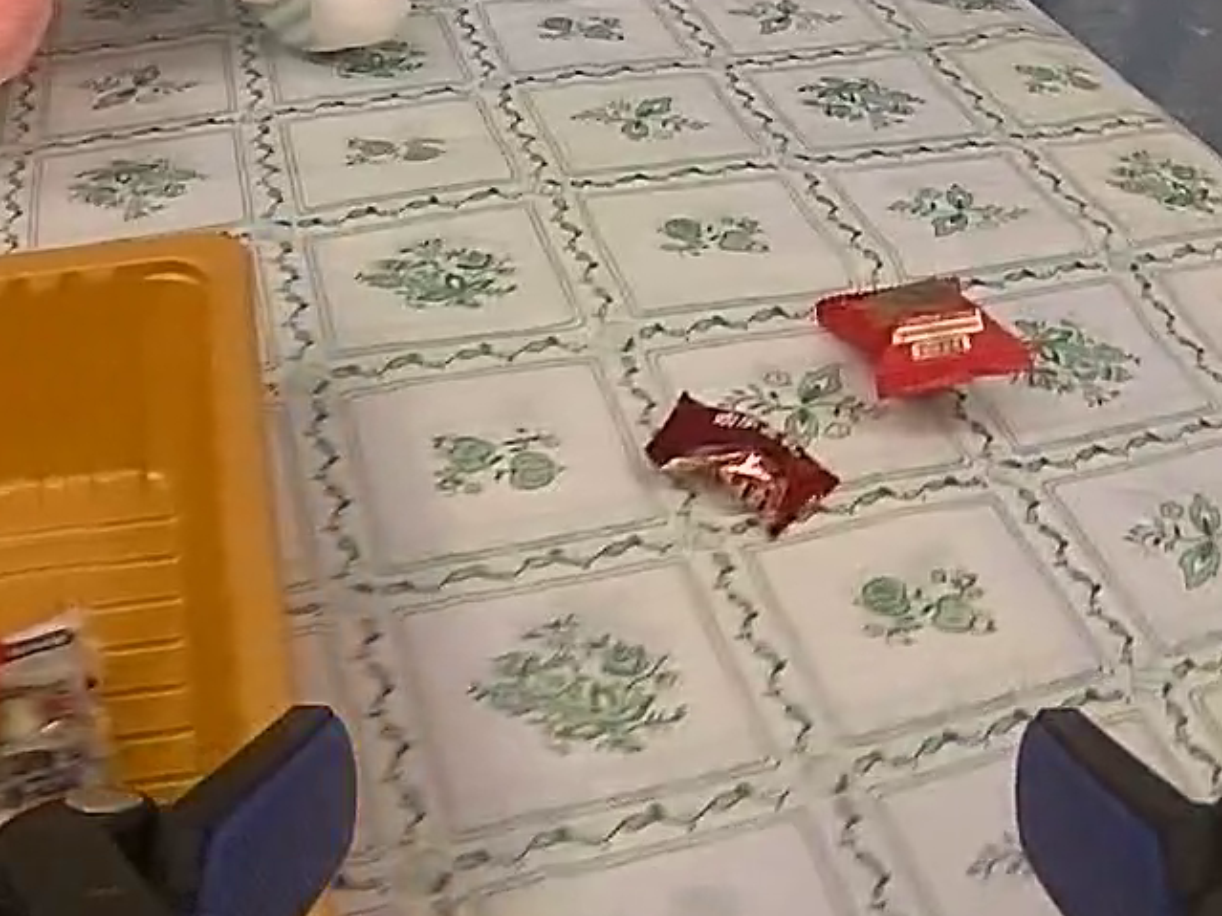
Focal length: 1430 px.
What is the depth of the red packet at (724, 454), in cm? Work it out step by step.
Physical size ≈ 4.9 cm
Endpoints: (666, 419), (810, 507)
Size in the image = √((810 - 666)² + (507 - 419)²) = 169 px
Distance from the camera = focal length × physical size / size in the image = 1430 × 4.9 / 169 = 41.5 cm
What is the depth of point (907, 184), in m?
0.543
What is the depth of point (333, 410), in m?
0.423
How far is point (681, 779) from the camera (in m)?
0.336
